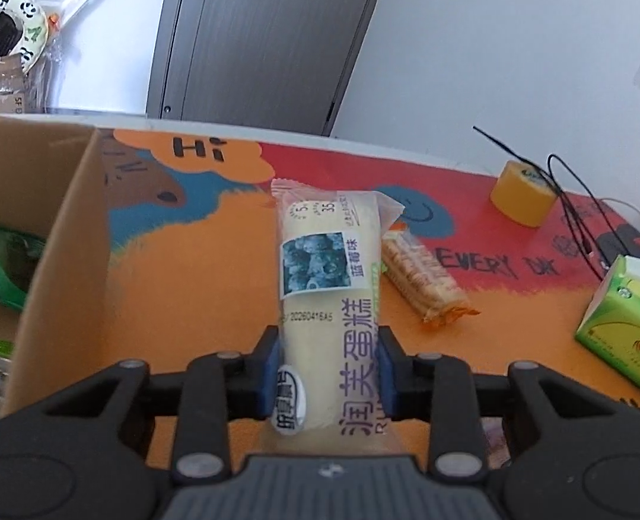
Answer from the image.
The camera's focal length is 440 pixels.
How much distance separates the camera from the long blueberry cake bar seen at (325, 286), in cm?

14.3cm.

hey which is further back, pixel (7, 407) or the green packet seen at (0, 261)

The green packet seen at (0, 261).

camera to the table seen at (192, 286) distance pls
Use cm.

27.9cm.

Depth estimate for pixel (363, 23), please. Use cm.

173.6cm.

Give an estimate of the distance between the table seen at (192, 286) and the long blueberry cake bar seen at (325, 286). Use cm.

16.1cm.

